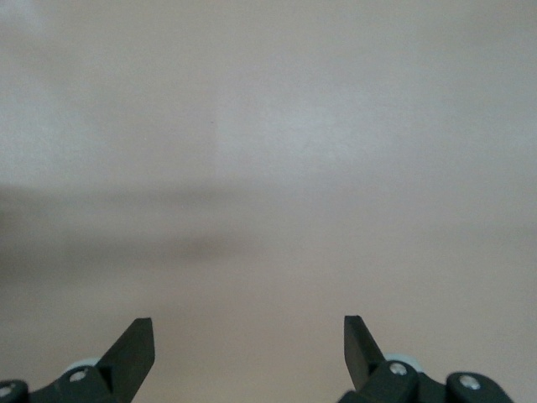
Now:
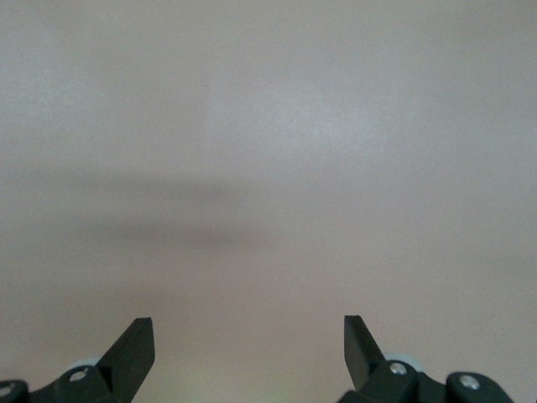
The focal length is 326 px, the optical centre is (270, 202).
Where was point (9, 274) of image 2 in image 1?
[24, 344]
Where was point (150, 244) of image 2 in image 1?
[171, 295]
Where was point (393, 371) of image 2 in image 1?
on the gripper
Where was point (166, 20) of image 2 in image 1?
[163, 60]
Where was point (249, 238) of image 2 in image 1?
[275, 276]
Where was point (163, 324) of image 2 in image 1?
[193, 377]
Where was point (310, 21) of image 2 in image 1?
[315, 43]
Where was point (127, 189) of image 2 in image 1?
[141, 240]
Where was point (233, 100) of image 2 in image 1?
[243, 134]
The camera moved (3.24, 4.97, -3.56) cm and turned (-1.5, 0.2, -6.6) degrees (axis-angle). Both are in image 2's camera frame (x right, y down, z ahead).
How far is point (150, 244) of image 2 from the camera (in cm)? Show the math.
Match in image 1: (171, 295)
Lens distortion: small
Corrected for the turn = (171, 295) rotated by (1.5, -0.2, 6.6) degrees = (161, 274)
Parallax in y = 274 − 244 = 30 px
Pixels from centre = 274 − 202 = 72 px
Depth = (focal length × move down − pixels from centre × move ahead) / parallax = (326 × 4.97 − 72 × (-3.56)) / 30 = (1620.22 − (-256.32)) / 30 = 1876.54 / 30 = 62.6 cm
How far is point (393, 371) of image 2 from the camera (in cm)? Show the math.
Match in image 1: it moves with the camera, so can't triangulate
Estimated depth ≈ 10.2 cm
